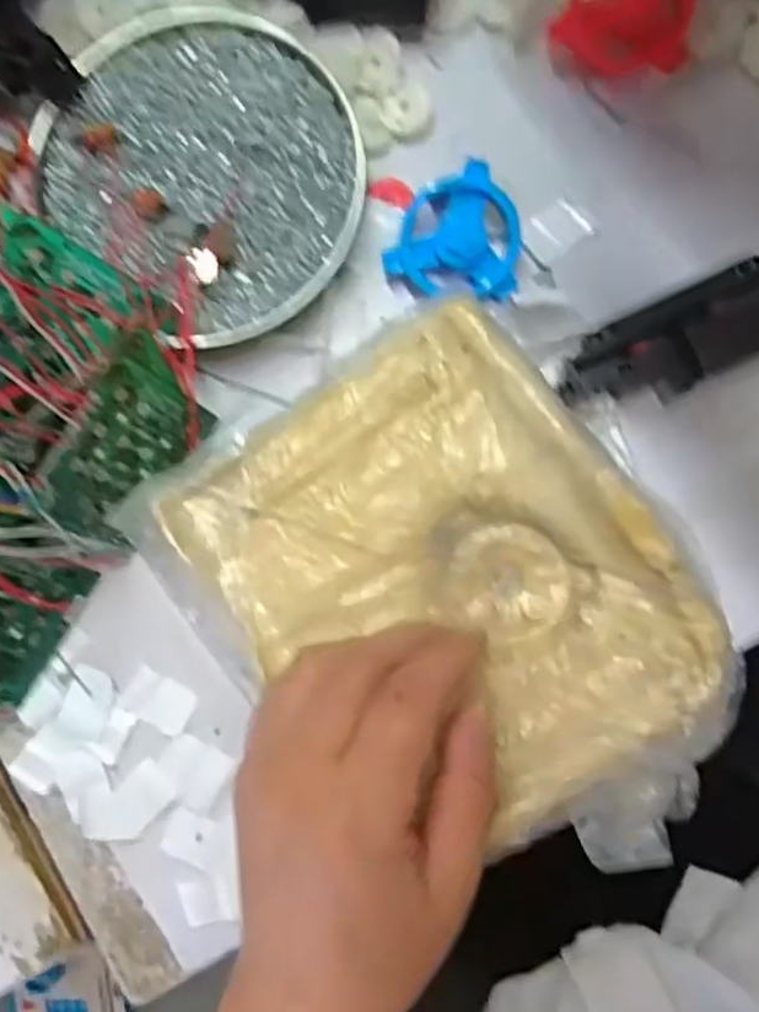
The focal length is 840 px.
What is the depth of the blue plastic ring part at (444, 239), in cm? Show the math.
Edge pixels: (479, 159), (479, 298)
Physical span: about 5.7 cm
Span in the image = 298 - 159 = 139 px
Distance = focal length * physical span / span in the image = 840 * 5.7 / 139 = 34.4 cm
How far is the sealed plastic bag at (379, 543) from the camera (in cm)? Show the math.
Edge pixels: (354, 353), (670, 780)
Physical span: about 19.9 cm
Span in the image = sqrt((670 - 354)^2 + (780 - 353)^2) = 531 px
Distance = focal length * physical span / span in the image = 840 * 19.9 / 531 = 31.5 cm
